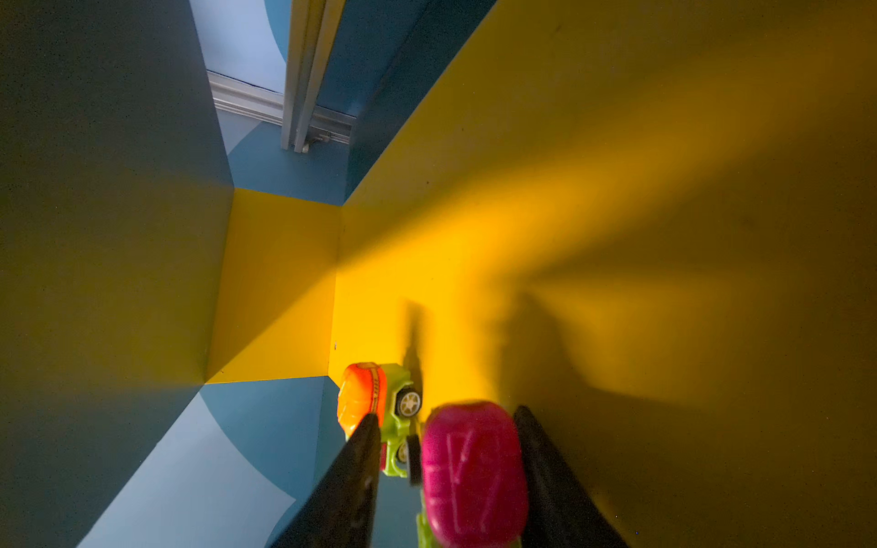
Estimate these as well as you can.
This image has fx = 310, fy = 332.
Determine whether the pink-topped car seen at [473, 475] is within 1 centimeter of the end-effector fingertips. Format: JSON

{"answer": false}

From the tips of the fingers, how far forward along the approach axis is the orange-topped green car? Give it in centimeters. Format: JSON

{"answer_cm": 3.9}

